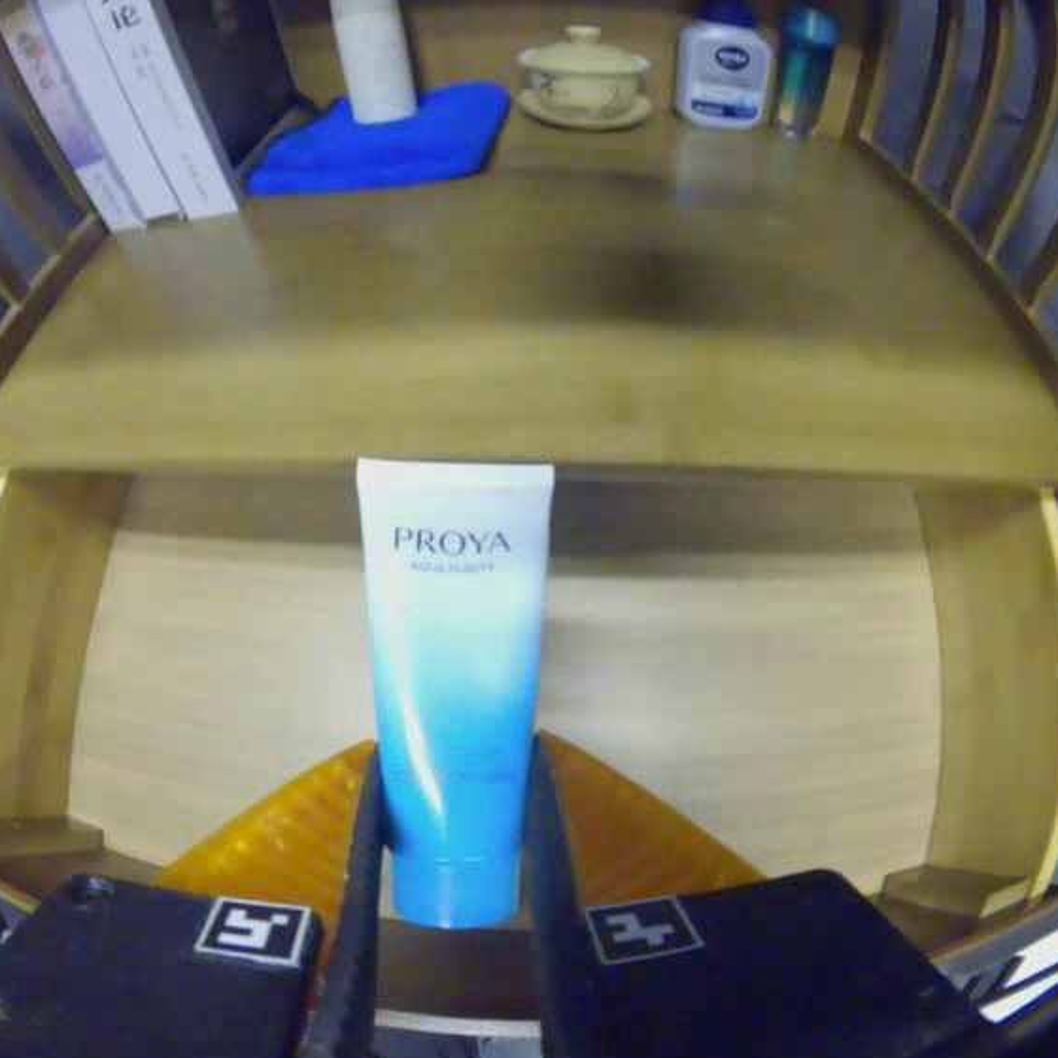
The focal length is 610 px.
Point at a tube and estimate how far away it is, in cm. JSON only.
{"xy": [454, 518], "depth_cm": 11.4}
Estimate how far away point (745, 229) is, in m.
0.251
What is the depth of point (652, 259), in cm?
24.1
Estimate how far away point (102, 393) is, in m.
0.241
